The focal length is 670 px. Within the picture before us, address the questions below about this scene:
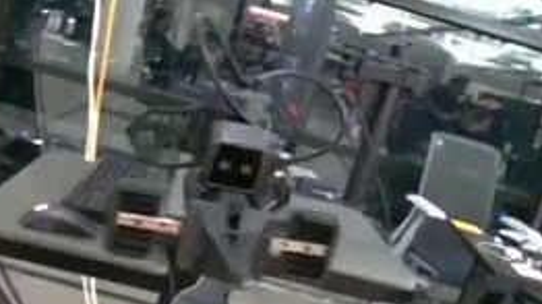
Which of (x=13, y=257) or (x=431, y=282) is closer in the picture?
(x=13, y=257)

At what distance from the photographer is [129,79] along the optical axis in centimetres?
385.6

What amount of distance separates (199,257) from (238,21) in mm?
3367

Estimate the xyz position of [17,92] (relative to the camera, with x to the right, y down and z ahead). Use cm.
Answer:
(-145.8, -33.9, 389.8)

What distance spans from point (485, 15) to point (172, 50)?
1794mm

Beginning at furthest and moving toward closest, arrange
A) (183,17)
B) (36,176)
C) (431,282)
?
(183,17) → (431,282) → (36,176)

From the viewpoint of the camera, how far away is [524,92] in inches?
159.47

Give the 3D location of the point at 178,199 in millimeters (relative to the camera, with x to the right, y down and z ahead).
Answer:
(-76, 40, 553)

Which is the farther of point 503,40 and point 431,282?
point 503,40

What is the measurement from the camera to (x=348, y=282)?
3.788ft

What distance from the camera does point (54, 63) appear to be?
3.866 metres

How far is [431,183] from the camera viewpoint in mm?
3499

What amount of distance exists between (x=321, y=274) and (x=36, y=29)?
3.637 meters

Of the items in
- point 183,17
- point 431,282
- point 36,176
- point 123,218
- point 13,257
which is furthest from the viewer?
point 183,17

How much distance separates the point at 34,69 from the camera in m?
3.874

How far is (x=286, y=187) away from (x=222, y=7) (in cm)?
332.9

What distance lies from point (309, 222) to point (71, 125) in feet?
11.649

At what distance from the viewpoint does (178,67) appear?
3.839 metres

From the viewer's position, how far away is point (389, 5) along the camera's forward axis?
3995 millimetres

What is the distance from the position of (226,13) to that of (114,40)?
0.643 m

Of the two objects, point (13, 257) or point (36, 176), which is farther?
point (36, 176)

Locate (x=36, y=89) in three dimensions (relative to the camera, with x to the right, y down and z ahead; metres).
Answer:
(-1.346, -0.349, 3.890)

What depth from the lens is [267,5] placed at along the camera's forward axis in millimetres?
3788
